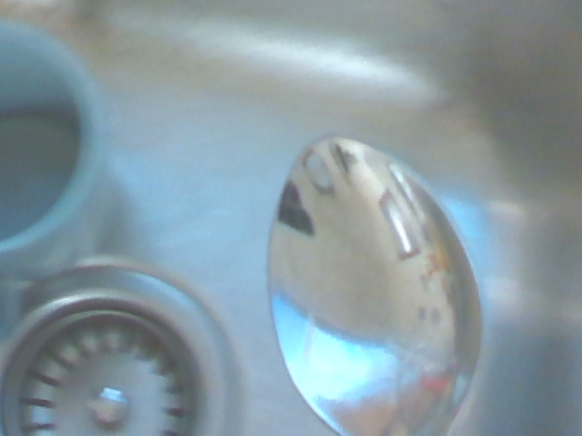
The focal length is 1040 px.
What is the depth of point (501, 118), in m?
0.45
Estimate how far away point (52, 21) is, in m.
0.48
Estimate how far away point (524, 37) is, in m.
0.43
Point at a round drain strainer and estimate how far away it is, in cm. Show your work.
Pixel: (99, 407)
Endpoints: (2, 405), (195, 405)
Size in the image = 195 − 2 = 193 px
Real size ≈ 8.0 cm
Distance from the camera = focal length × real size ÷ size in the image = 1040 × 8.0 ÷ 193 = 43.1 cm
